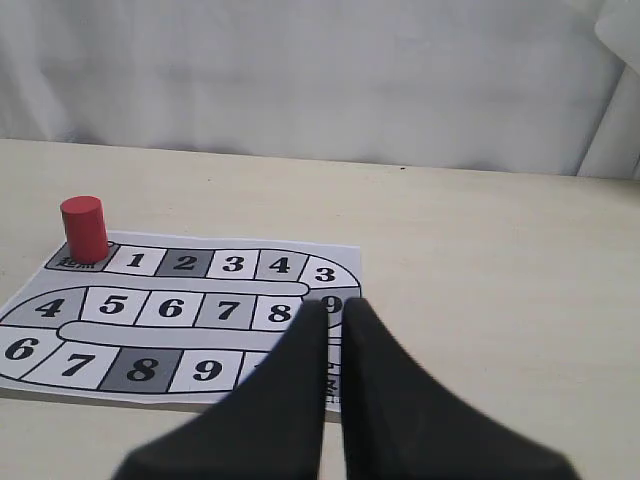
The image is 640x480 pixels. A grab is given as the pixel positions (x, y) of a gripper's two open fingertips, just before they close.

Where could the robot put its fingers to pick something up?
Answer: [[52, 238], [118, 227]]

